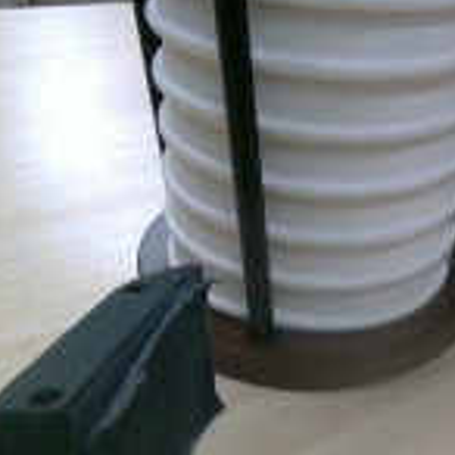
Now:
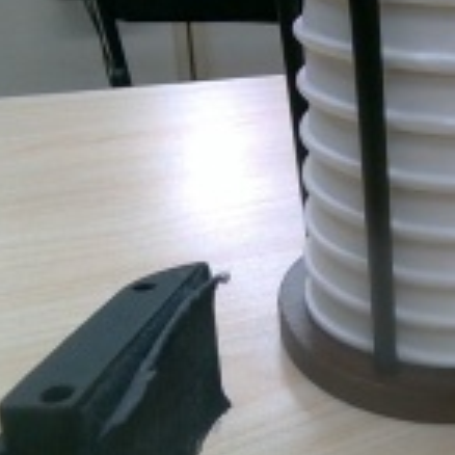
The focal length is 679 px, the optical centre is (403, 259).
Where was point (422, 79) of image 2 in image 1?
[293, 14]
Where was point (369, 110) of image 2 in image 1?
[232, 49]
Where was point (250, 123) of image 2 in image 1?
[101, 57]
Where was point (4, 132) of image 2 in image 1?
out of view
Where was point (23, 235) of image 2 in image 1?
out of view
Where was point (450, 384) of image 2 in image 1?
[333, 349]
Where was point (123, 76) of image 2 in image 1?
out of view
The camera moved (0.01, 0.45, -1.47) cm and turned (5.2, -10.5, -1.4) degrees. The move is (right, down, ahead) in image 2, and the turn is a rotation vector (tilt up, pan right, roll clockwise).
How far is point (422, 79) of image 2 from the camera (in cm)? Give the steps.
Same point in image 1: (293, 14)
Lens distortion: small
With the camera's turn undone = (293, 14) rotated by (-5.2, 10.5, 1.4) degrees = (425, 83)
Shift in y = 83 - 79 = 4 px, too small to triangulate
Estimated depth: about 15.6 cm
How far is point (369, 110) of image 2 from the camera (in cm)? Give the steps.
Same point in image 1: (232, 49)
Lens distortion: small
With the camera's turn undone = (232, 49) rotated by (-5.2, 10.5, 1.4) degrees = (366, 117)
Shift in y = 117 - 110 = 7 px, too small to triangulate
Estimated depth: about 15.8 cm
